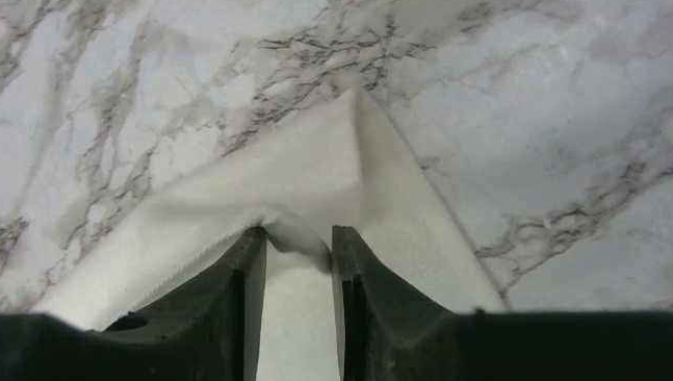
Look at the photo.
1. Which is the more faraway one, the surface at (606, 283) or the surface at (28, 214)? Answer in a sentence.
I think the surface at (28, 214).
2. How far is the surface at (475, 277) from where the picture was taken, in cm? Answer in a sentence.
The camera is 22 cm from the surface at (475, 277).
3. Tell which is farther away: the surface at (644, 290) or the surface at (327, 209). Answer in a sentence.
The surface at (327, 209) is the farther one.
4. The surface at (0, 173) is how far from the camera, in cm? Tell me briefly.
Close to 36 cm.
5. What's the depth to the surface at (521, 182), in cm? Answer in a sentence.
It's roughly 21 cm from the lens.
